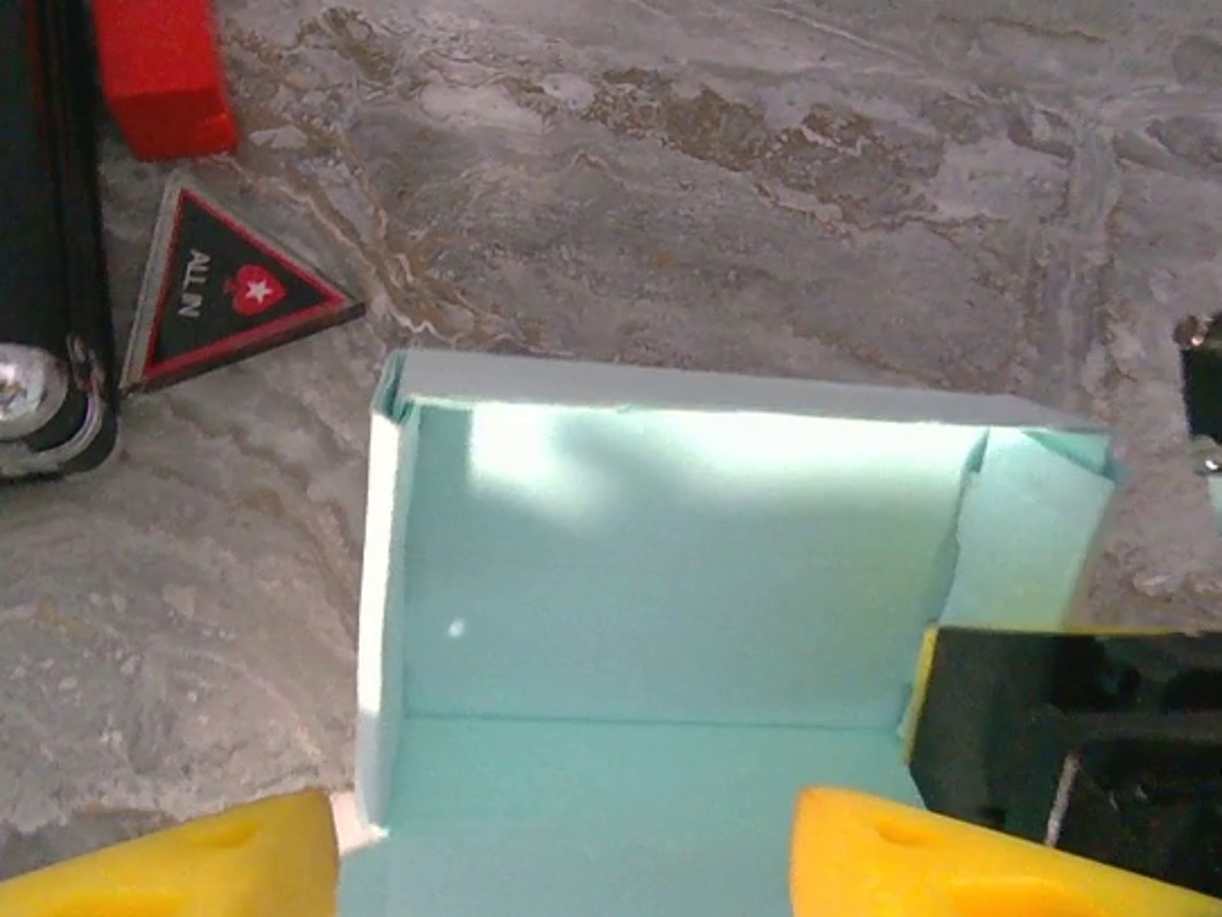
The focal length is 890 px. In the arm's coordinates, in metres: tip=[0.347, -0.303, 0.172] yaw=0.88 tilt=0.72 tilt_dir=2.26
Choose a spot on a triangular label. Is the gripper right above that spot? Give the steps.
Triangular label: at (231, 281)
Going straight down, the gripper lands at: (467, 782)
Offset right in the picture: about -0.070 m
Offset up in the picture: about 0.138 m
Picture right, in the arm's axes = (cos(yaw), sin(yaw)) = (cos(0.88), sin(0.88)) = (0.637, 0.771)
Picture up, in the arm's axes = (-sin(yaw), cos(yaw)) = (-0.771, 0.637)
Move = offset right * picture right + offset up * picture up = -0.070 * (0.637, 0.771) + 0.138 * (-0.771, 0.637) = (-0.151, 0.034) m
Target = tip + move = (0.347, -0.303) + (-0.151, 0.034) = (0.196, -0.269) m
Distance to move = sqrt((-0.151)^2 + 0.034^2) = 0.155 m
Lined up (within 0.02 m)? 0.155 >= 0.02, so no
